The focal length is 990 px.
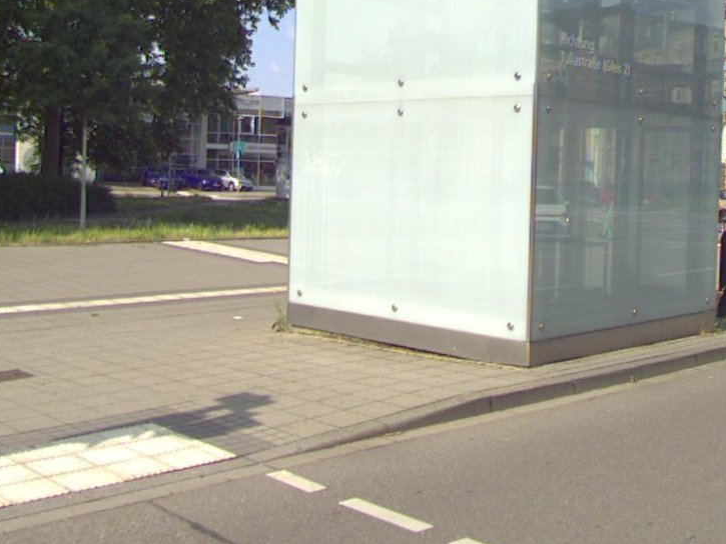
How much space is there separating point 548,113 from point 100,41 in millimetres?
14481

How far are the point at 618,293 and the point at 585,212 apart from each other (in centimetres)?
87

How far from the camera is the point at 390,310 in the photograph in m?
8.60

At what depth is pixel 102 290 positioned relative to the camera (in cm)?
1209

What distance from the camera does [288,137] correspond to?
30.5ft

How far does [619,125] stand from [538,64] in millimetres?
1380

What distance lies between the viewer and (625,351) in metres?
8.66

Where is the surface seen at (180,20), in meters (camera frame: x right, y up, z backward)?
(-6.34, 8.43, -33.75)

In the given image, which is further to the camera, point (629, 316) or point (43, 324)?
point (43, 324)

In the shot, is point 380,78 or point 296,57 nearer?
point 380,78

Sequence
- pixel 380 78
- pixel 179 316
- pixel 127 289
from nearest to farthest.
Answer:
pixel 380 78
pixel 179 316
pixel 127 289

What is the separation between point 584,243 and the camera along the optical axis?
838 centimetres

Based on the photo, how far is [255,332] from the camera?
960 centimetres

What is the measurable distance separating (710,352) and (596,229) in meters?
1.67

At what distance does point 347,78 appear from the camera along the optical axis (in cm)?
876

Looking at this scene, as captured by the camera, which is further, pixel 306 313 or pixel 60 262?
pixel 60 262

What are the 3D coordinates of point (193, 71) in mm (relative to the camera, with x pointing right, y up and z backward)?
(-5824, 6621, -33367)

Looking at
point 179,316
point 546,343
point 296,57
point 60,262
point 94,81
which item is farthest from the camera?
point 94,81

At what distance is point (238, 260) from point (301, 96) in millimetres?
6999

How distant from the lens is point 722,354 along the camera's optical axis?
30.5ft

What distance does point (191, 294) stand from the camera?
39.8ft

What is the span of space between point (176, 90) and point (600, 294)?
112 feet

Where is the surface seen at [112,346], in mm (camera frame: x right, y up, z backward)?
(-2197, -619, -8693)
